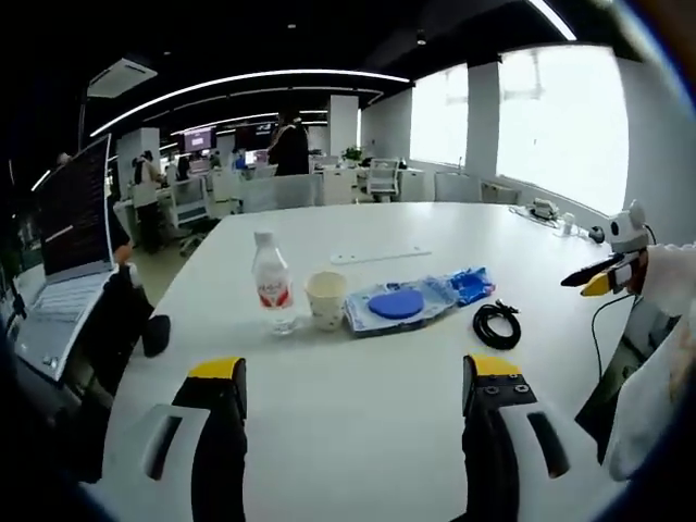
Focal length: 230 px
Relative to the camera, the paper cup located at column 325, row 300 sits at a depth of 33.6 centimetres.
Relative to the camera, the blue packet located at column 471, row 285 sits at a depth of 47.6 centimetres.
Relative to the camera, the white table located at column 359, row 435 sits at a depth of 20.9 centimetres.
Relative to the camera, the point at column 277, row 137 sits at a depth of 167.5 centimetres.
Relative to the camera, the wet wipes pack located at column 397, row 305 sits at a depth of 41.9 centimetres.
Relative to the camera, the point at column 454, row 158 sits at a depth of 318.4 centimetres.
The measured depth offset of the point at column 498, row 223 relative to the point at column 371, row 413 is 74.6 centimetres.
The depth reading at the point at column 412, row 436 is 20.4 centimetres.
